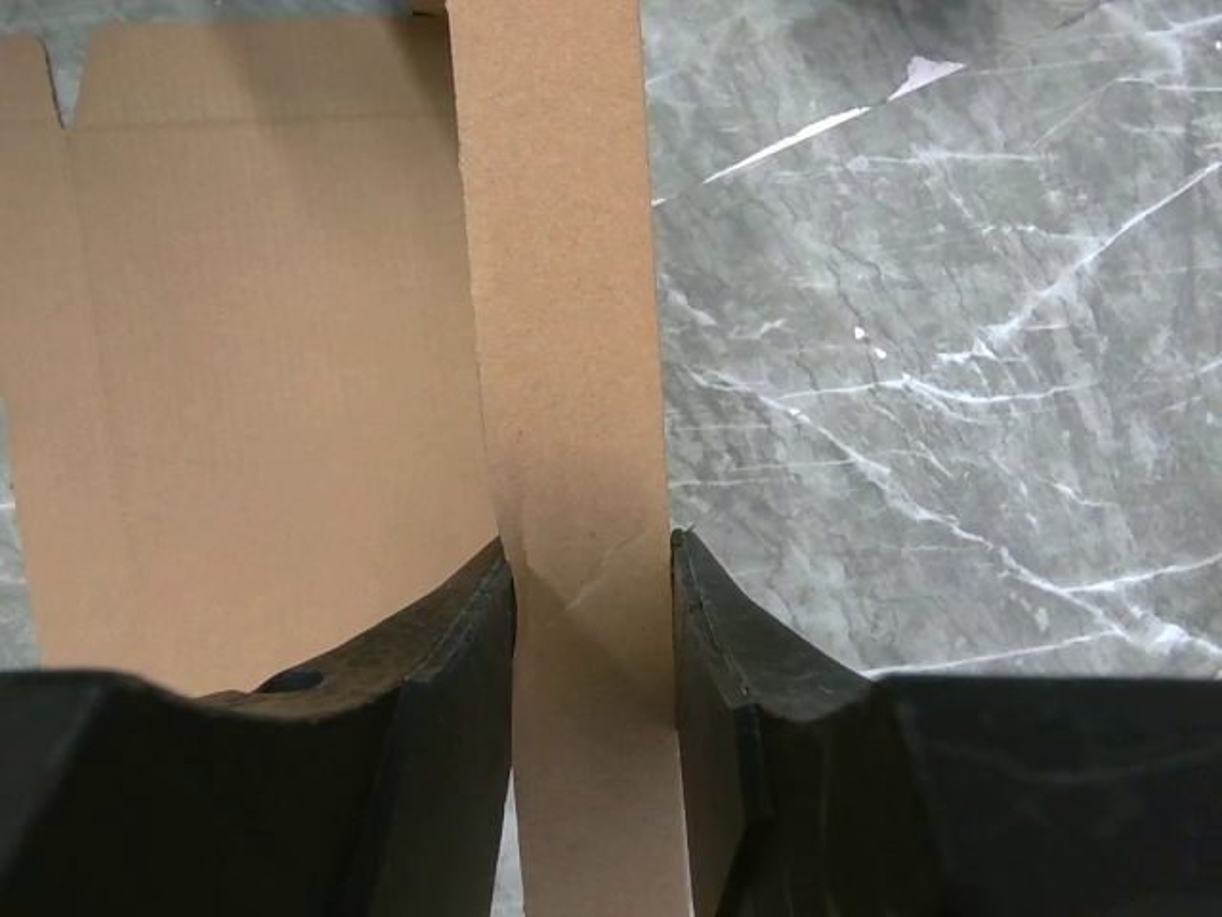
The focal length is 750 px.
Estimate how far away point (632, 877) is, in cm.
13.3
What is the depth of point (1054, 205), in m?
0.267
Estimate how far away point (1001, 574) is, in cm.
28.0
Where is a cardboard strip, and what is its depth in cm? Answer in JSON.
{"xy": [545, 71], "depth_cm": 11.4}
